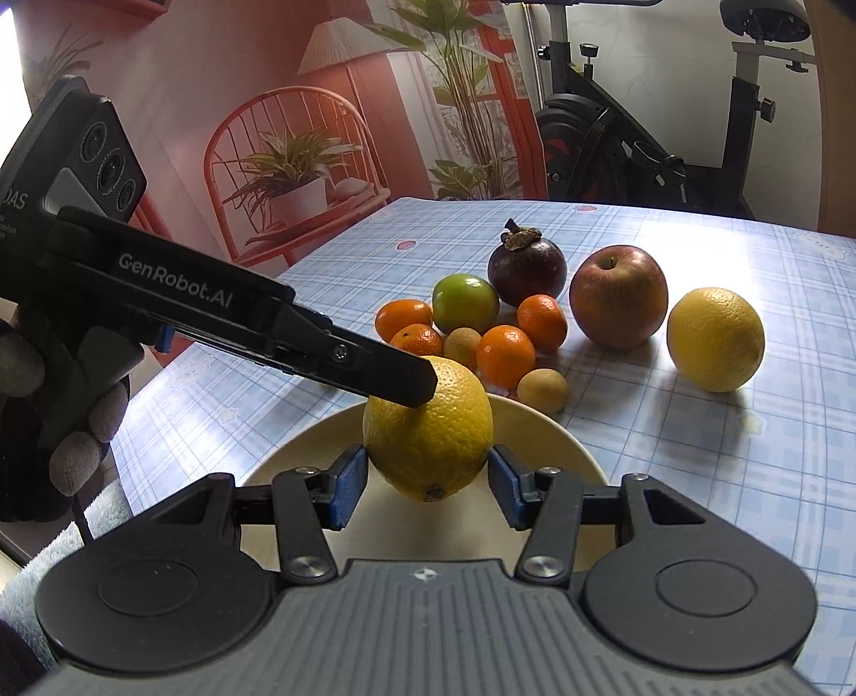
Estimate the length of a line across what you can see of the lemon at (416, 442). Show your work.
Physical size ≈ 4.9 cm
Edges: (378, 470), (485, 393)
Size in pixels = sqrt((485 - 378)^2 + (470 - 393)^2) = 132 px
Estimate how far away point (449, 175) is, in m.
1.030
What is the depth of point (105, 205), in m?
0.132
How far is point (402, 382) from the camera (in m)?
0.136
